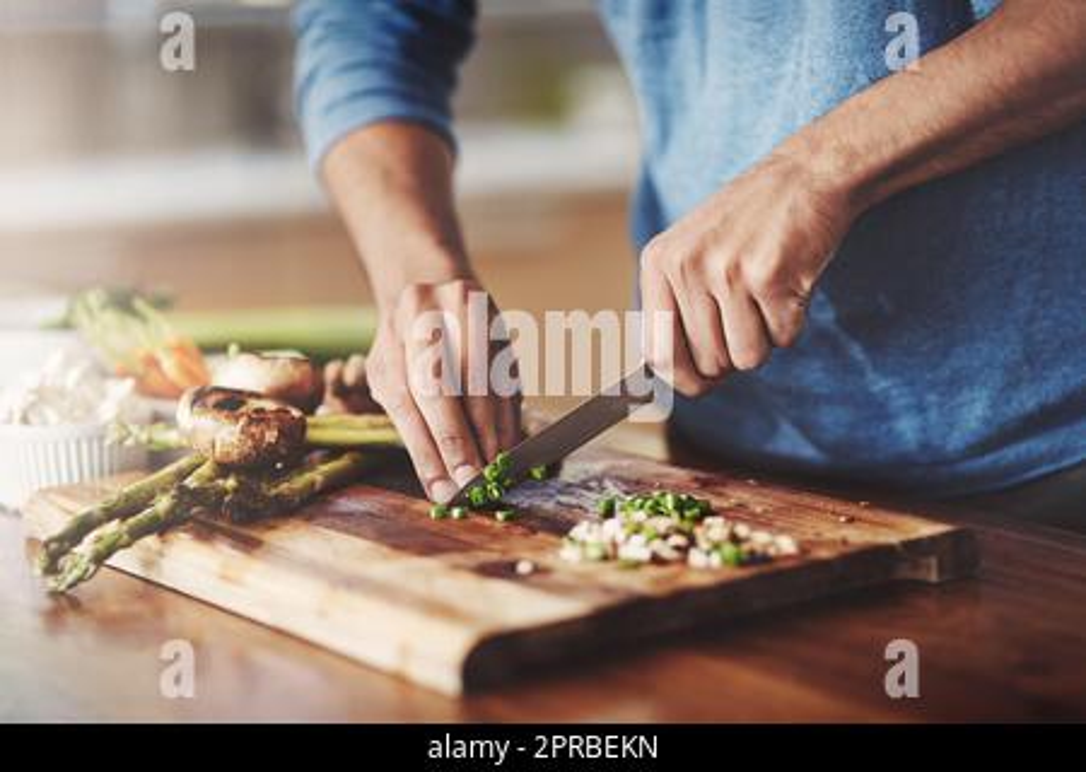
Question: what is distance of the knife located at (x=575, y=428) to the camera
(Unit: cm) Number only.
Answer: 131.2

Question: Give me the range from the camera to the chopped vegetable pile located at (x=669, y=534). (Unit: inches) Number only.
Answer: 46.2

